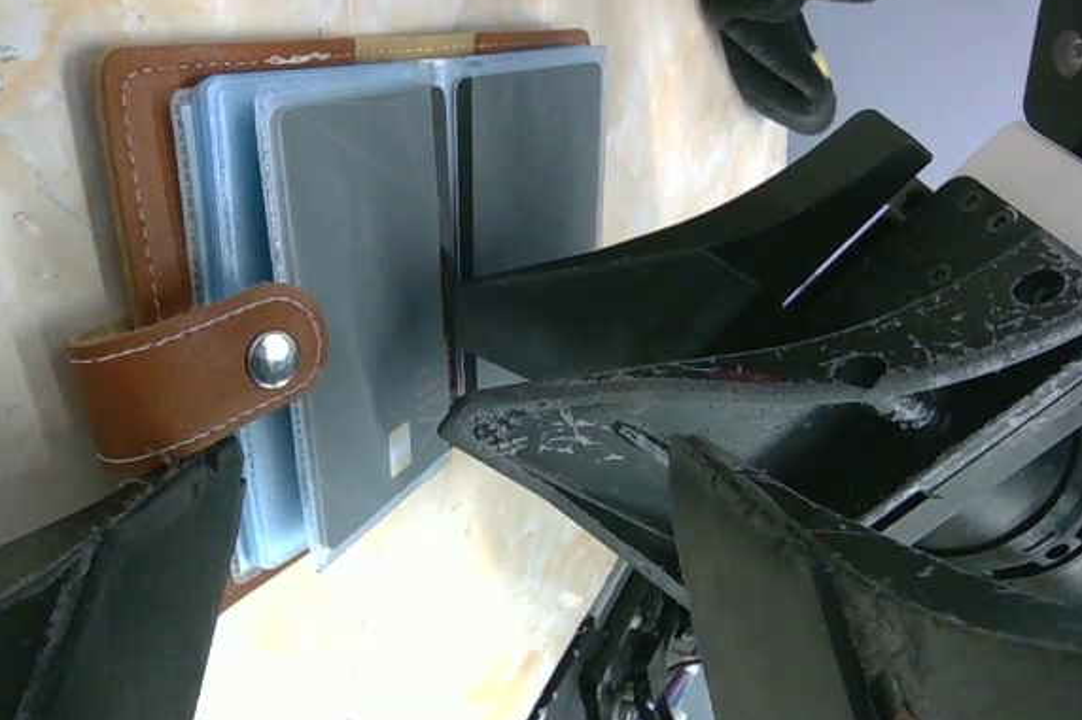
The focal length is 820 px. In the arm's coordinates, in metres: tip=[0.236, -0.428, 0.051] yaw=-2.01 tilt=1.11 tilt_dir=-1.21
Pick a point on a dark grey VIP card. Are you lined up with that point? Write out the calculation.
Dark grey VIP card: at (350, 163)
Where the gripper would land if lowered vertically: (344, 431)
Offset right in the image ≈ 0.000 m
Offset up in the image ≈ 0.053 m
Image right, in the arm's axes = (cos(yaw), sin(yaw)) = (cos(-2.01), sin(-2.01)) = (-0.425, -0.905)
Image up, in the arm's axes = (-sin(yaw), cos(yaw)) = (0.905, -0.425)
Move = offset right × image right + offset up × image up = 0.000 × (-0.425, -0.905) + 0.053 × (0.905, -0.425) = (0.048, -0.023) m
New position = tip + move = (0.236, -0.428) + (0.048, -0.023) = (0.284, -0.451) m
Length of the move = √(0.048² + (-0.023)²) = 0.053 m
Lined up (within 0.02 m)? 0.053 ≥ 0.02, so no
